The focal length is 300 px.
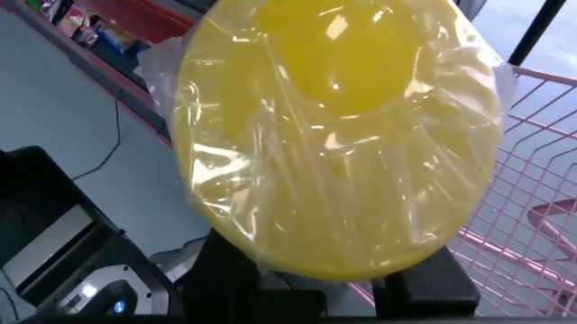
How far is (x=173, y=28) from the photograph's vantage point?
22.1 centimetres
